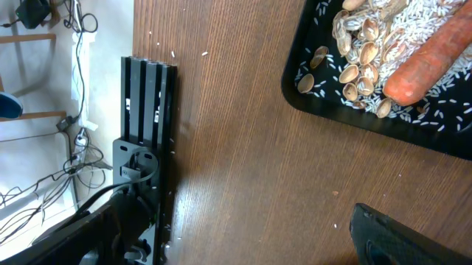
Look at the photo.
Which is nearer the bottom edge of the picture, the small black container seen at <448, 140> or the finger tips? the finger tips
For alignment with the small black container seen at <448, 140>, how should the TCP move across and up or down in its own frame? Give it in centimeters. right 19.7 cm, then down 3.1 cm
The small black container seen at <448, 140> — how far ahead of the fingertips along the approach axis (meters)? 0.124 m
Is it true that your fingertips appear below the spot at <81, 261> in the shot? no
